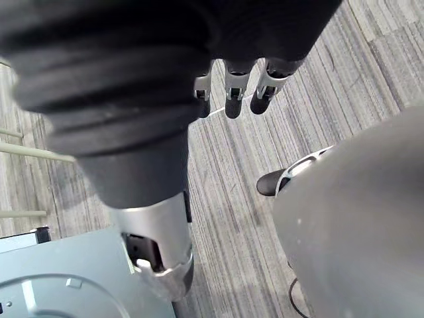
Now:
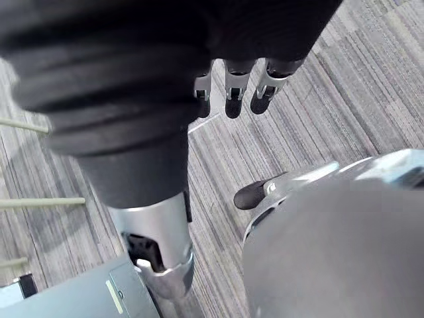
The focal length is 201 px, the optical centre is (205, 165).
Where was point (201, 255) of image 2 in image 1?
[215, 233]
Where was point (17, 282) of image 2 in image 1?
[33, 232]
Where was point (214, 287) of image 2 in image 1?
[224, 266]
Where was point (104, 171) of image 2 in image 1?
on the gripper
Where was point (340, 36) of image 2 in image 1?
[399, 27]
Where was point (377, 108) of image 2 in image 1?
out of view
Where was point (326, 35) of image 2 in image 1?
[384, 23]
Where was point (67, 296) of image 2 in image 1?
[86, 247]
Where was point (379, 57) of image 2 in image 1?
out of view
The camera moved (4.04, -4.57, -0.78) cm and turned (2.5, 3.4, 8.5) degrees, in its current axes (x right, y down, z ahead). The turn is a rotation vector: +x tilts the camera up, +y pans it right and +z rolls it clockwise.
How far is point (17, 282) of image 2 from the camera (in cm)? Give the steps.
Same point in image 1: (33, 232)
Lens distortion: small
With the camera's turn undone = (33, 232) rotated by (-2.5, -3.4, -8.5) degrees = (21, 273)
Parallax in y = 273 − 282 = -9 px, too small to triangulate
Estimated depth ≈ 76.7 cm
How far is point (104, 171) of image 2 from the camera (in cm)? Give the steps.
Same point in image 1: it moves with the camera, so can't triangulate
Estimated depth ≈ 5.1 cm
